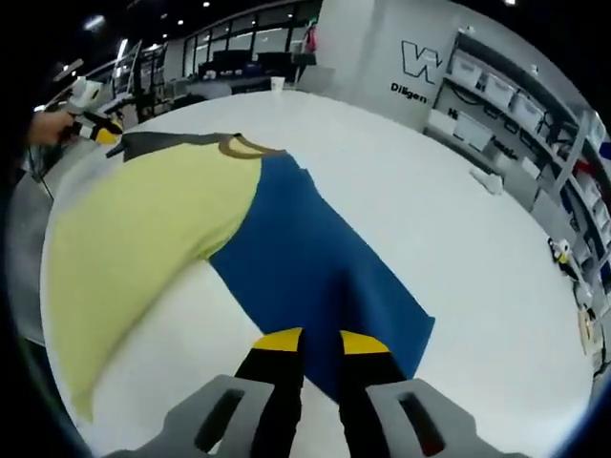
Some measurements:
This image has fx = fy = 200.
farther target (the blue side panel at (306, 277), the surface at (386, 161)) = surface at (386, 161)
the blue side panel at (306, 277) to the surface at (322, 210) straight line (centimeters) = 8.8
spatial distance the surface at (423, 260) to the surface at (259, 280) (centimeters) = 17.8
deeper object, the surface at (423, 260) vs the surface at (259, 280) = surface at (423, 260)
the surface at (326, 210) range from camera (centimeters) = 22.9
distance from camera to the surface at (417, 135) (centimeters) = 65.4
depth to the surface at (322, 210) (centimeters) = 22.8
depth of the surface at (202, 232) (centimeters) = 17.7
